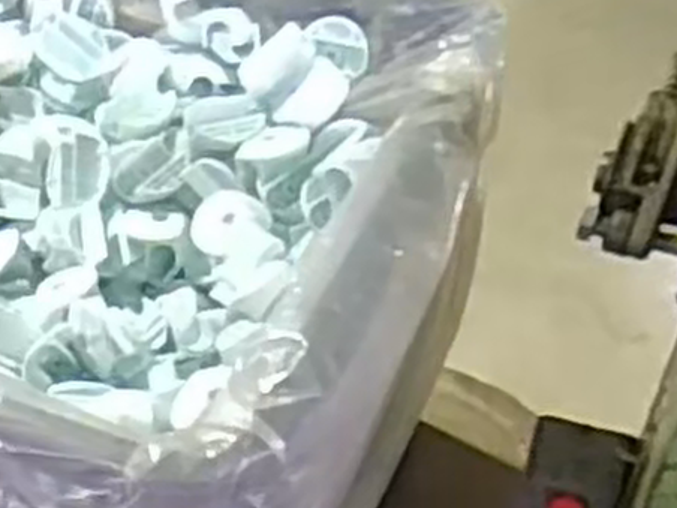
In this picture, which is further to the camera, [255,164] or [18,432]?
[255,164]

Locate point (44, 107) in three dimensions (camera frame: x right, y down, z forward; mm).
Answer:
(-203, -104, 791)

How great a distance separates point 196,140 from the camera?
73.6cm

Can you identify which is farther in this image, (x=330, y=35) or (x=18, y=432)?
(x=330, y=35)

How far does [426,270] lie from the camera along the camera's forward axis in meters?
0.62

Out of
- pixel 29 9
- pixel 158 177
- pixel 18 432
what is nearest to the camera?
pixel 18 432

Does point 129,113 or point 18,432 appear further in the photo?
point 129,113

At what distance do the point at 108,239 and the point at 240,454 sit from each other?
10.50 inches

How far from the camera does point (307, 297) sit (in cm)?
54.7

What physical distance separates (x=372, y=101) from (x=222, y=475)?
31.7cm

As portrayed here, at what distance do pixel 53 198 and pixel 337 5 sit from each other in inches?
8.82

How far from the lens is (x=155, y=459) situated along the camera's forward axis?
1.535 feet

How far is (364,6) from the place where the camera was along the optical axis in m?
0.78

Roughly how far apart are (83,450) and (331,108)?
335mm

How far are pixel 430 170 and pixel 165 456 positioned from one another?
0.771 feet

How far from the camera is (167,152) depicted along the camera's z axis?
2.395 ft

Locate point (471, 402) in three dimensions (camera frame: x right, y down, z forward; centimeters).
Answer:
(11.3, 13.2, 106.7)

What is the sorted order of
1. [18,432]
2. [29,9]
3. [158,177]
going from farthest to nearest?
[29,9]
[158,177]
[18,432]

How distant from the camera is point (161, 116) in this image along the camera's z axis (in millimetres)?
755

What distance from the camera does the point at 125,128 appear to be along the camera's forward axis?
744mm

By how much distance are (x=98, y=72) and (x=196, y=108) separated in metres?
0.10

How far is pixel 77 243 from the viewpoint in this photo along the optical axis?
0.69m

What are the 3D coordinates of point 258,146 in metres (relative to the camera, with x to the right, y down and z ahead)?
(-0.051, -0.067, 0.731)
